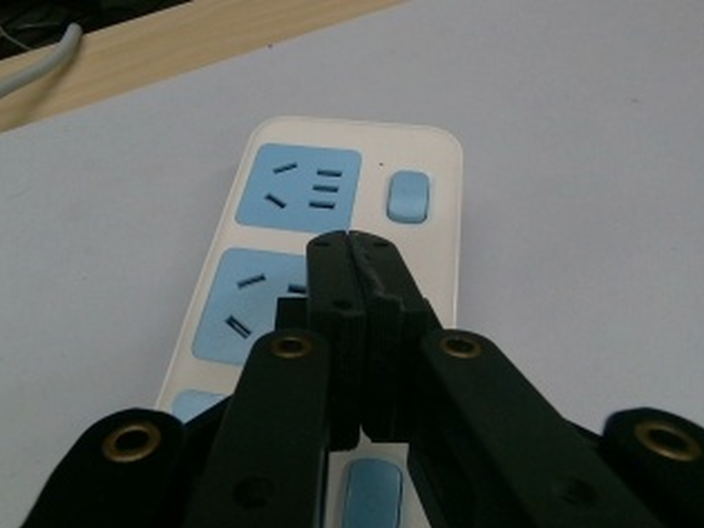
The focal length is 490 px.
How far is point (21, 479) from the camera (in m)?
0.138
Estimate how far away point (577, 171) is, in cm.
17.9
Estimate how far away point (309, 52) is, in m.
0.229
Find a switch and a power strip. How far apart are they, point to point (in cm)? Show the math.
Switch: pixel (410, 195), depth ≈ 14.1 cm
Power strip: pixel (284, 238), depth ≈ 13.9 cm
Offset in the image plane ≈ 3.8 cm
Depth offset = 14.1 - 13.9 = 0.2 cm
Distance = √(offset in the image plane² + depth offset²) = √(3.8² + 0.2²) = 3.8 cm
